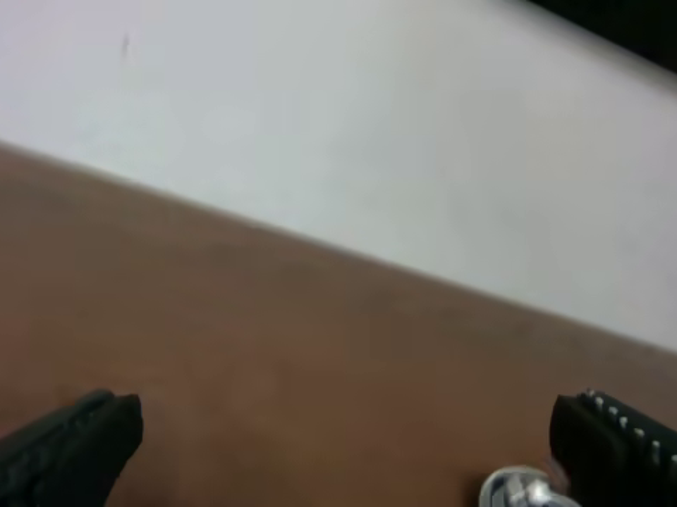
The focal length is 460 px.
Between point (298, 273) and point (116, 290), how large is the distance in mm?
209

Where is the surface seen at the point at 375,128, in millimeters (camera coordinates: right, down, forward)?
(48, -161, 591)

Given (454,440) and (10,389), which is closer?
(10,389)

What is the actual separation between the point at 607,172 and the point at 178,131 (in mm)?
587

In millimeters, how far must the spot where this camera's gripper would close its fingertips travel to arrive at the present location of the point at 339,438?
289

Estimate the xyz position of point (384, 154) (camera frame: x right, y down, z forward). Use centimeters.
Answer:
(6.1, -13.2, 60.7)

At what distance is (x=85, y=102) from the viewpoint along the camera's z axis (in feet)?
1.82

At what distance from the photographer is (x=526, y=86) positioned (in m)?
0.58

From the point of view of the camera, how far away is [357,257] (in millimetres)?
657

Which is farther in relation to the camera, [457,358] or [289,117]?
[289,117]

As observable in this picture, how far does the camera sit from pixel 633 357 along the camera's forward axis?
71.3cm

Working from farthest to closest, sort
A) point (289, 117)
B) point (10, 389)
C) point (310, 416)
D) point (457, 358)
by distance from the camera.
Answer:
point (289, 117), point (457, 358), point (310, 416), point (10, 389)

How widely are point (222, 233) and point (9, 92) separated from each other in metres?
0.30

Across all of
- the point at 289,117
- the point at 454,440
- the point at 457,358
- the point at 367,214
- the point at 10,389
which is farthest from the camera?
the point at 367,214

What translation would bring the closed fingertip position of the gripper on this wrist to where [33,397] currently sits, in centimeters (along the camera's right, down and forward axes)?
(-20.0, 6.0, 20.5)

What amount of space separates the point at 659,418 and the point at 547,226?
291mm

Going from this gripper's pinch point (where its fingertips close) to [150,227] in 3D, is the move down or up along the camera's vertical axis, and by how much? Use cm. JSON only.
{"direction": "up", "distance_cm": 6.4}

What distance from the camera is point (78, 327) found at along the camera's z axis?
363mm

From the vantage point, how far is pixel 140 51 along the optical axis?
0.53m

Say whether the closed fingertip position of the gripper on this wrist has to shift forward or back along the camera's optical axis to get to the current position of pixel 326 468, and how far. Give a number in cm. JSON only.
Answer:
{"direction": "forward", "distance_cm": 24.0}

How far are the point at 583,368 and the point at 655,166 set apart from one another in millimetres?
305

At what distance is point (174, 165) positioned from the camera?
599mm

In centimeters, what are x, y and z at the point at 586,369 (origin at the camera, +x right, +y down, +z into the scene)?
(33.8, 15.9, 61.5)

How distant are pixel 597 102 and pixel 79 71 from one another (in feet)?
2.12

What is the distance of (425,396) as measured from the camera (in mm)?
444

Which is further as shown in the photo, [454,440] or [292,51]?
[292,51]

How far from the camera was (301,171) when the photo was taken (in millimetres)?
612
